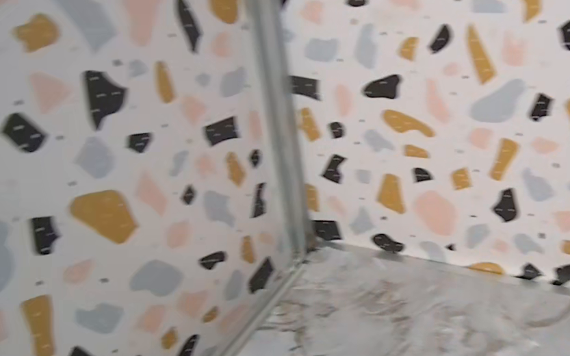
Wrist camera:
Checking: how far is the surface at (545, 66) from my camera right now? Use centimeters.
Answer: Maybe 44.3 centimeters.
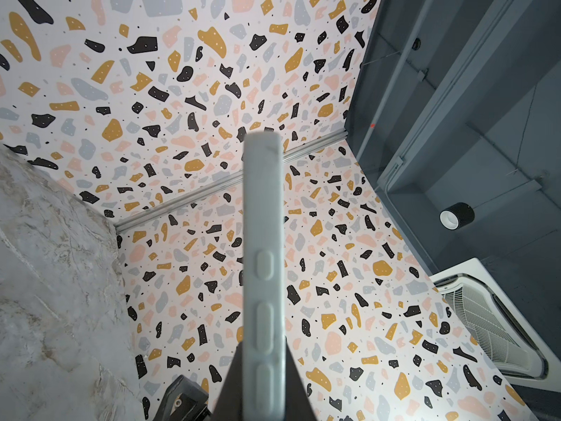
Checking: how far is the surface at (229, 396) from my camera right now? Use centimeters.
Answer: Maybe 6.2 centimeters.
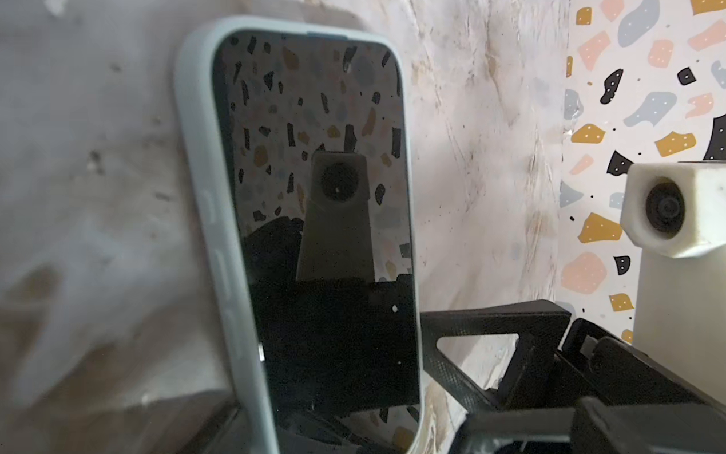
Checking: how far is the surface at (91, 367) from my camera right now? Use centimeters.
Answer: Maybe 7.8 centimeters.
